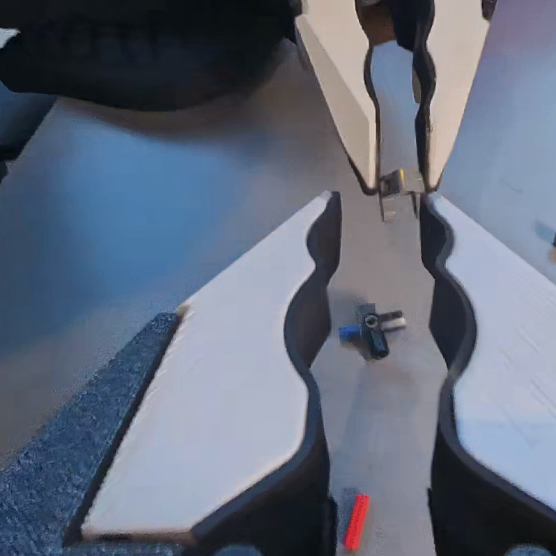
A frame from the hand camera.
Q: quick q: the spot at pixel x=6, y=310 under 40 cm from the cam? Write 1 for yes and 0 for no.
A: 1
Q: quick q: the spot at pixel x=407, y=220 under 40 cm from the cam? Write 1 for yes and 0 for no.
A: 1
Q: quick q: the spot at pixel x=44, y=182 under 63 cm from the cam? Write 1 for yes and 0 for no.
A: 1
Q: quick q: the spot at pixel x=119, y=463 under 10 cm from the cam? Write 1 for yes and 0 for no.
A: 1
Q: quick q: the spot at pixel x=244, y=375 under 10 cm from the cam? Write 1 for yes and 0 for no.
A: 1
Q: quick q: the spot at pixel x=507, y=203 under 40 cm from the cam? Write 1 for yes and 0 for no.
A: 1
